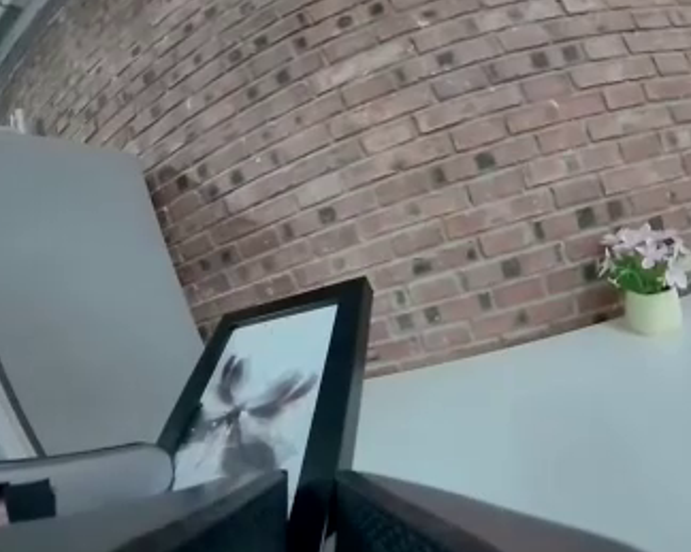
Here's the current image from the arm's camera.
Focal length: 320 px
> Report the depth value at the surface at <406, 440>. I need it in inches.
18.4
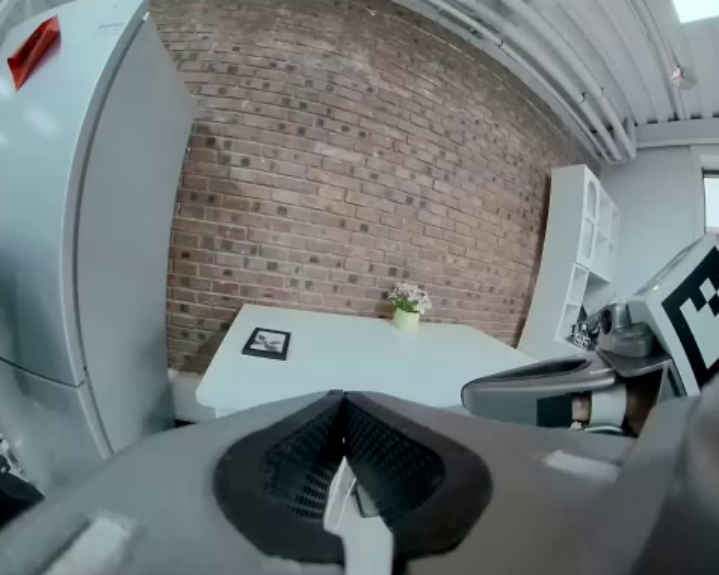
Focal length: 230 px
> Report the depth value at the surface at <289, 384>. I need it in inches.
17.4
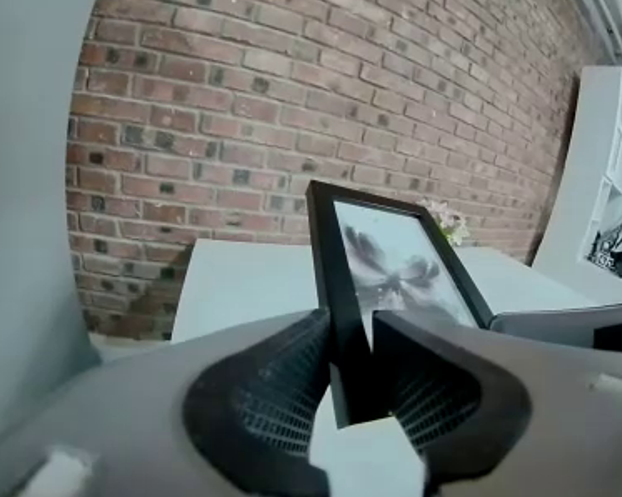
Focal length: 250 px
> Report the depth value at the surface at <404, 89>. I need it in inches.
23.9
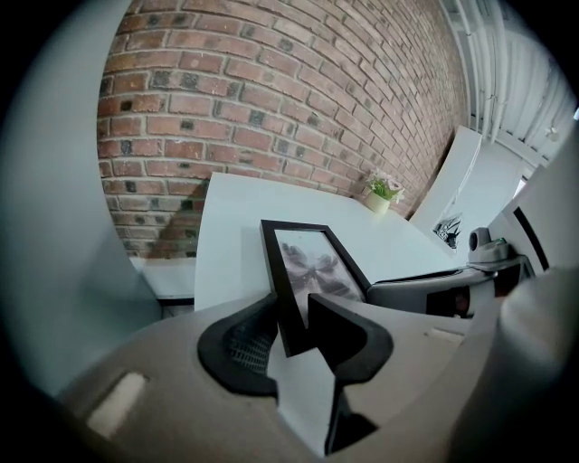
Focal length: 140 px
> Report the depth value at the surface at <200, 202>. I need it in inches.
15.4
